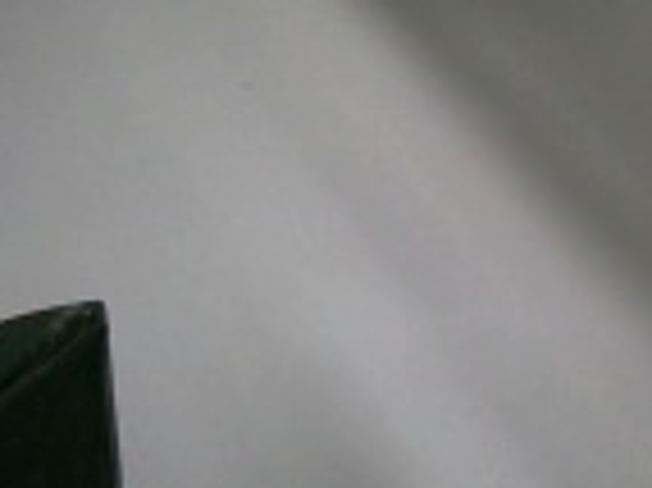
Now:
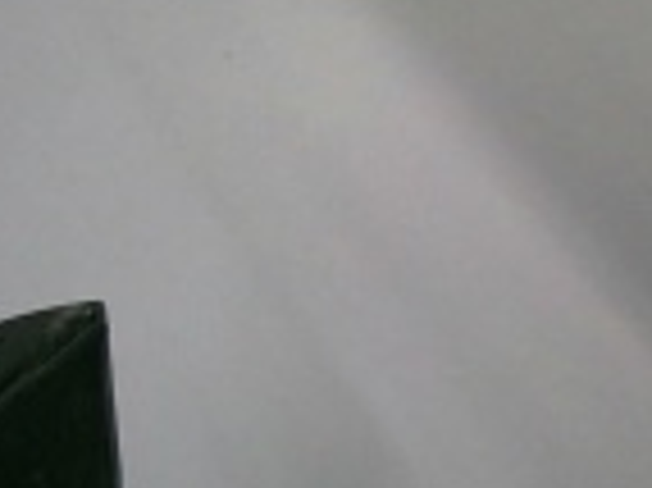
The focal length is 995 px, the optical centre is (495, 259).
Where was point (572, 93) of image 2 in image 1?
[585, 122]
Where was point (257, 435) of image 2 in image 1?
[271, 466]
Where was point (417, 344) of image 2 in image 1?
[430, 375]
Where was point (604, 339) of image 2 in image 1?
[616, 370]
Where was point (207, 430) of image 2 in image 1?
[222, 461]
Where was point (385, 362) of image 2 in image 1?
[398, 393]
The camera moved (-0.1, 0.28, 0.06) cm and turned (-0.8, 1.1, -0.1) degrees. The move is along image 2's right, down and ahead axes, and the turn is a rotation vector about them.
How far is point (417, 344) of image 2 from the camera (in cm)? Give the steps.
In image 1: (430, 375)
Lens distortion: small
Corrected for the turn = (430, 375) rotated by (0.8, -1.1, 0.1) degrees = (411, 361)
Shift in y = 361 - 344 = 17 px
Pixels from centre = 361 - 259 = 102 px
Depth = (focal length * move down - pixels from centre * move ahead) / shift = (995 * 0.28 - 102 * 0.06) / 17 = (278.6 - 6.12) / 17 = 272.48 / 17 = 16.0 cm
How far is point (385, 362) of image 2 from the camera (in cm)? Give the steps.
In image 1: (398, 393)
Lens distortion: small
Corrected for the turn = (398, 393) rotated by (0.8, -1.1, 0.1) degrees = (379, 379)
Shift in y = 379 - 362 = 17 px
Pixels from centre = 379 - 259 = 120 px
Depth = (focal length * move down - pixels from centre * move ahead) / shift = (995 * 0.28 - 120 * 0.06) / 17 = (278.6 - 7.2) / 17 = 271.4 / 17 = 16.0 cm
